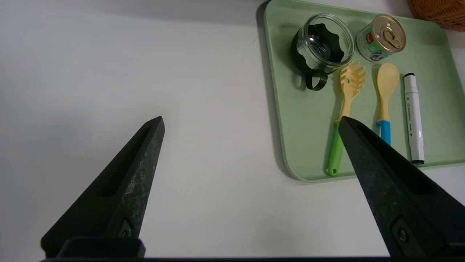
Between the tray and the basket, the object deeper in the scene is the basket.
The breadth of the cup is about 0.087 m.
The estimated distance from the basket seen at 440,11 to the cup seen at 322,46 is 0.261 m.
